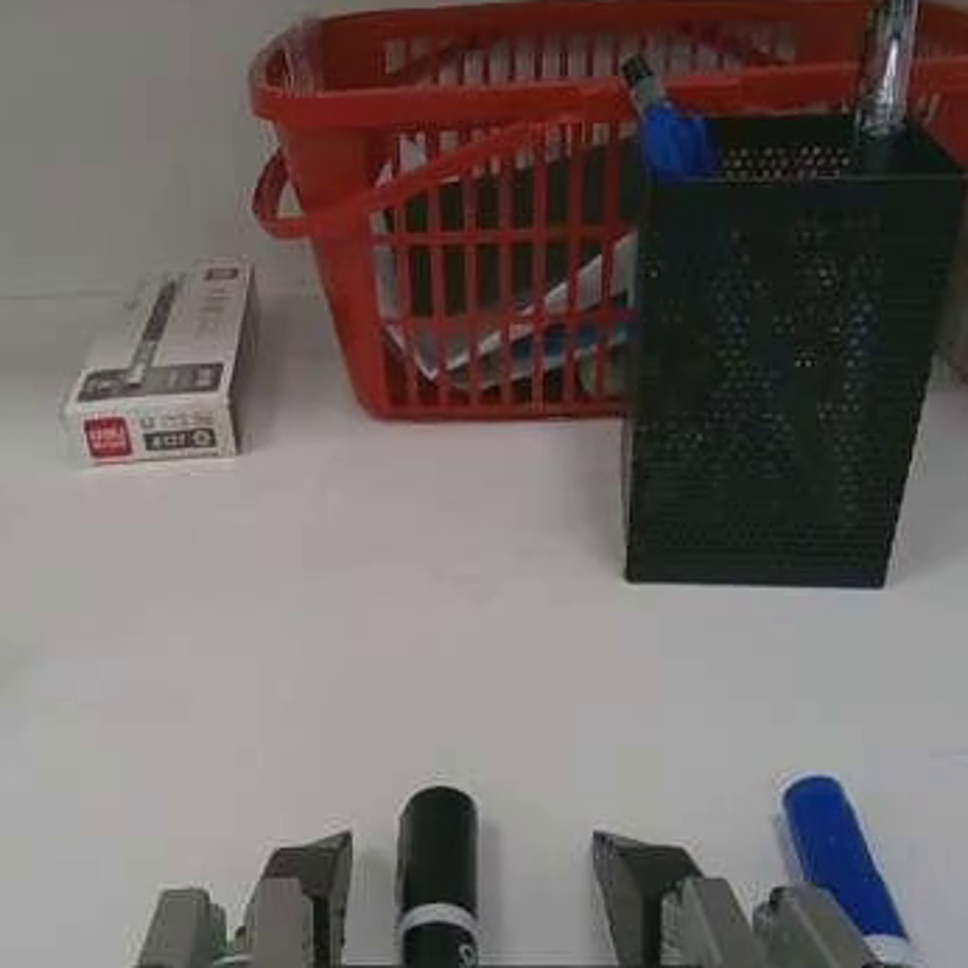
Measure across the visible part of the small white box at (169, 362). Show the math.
Real size ≈ 5.9 cm
Opposite edges: (85, 362), (242, 362)
Size in the image = 242 - 85 = 157 px
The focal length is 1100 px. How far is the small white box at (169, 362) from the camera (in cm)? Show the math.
Distance = focal length * real size / size in the image = 1100 * 5.9 / 157 = 41.3 cm
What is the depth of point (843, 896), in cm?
20.0
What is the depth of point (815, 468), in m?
0.284
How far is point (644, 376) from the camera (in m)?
0.275
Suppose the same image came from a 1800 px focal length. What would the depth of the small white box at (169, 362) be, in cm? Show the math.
Distance = focal length * real size / size in the image = 1800 * 5.9 / 157 = 67.6 cm
